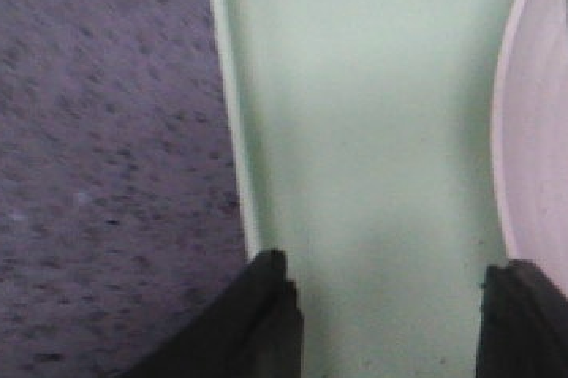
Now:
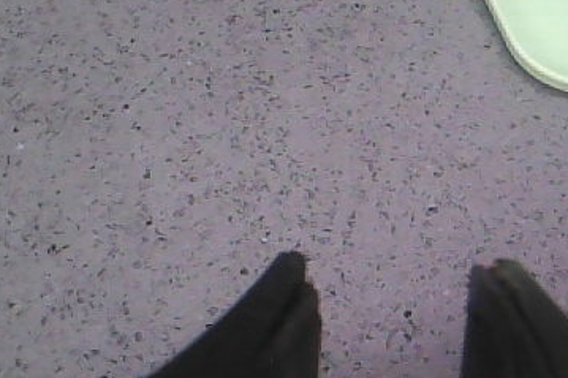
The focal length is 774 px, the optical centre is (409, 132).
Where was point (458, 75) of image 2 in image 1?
out of view
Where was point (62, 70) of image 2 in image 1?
out of view
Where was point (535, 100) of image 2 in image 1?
out of view
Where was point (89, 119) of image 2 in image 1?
out of view
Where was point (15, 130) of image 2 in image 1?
out of view
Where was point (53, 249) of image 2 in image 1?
out of view
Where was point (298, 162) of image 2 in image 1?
out of view
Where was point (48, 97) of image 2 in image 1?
out of view
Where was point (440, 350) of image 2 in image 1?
out of view
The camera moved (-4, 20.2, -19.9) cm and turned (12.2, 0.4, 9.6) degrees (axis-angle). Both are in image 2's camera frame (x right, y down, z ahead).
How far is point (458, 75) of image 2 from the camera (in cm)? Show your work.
In image 1: out of view, so can't triangulate
Depth by eye ≈ 32.6 cm
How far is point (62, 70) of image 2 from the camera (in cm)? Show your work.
In image 1: out of view, so can't triangulate
Depth by eye ≈ 31.5 cm
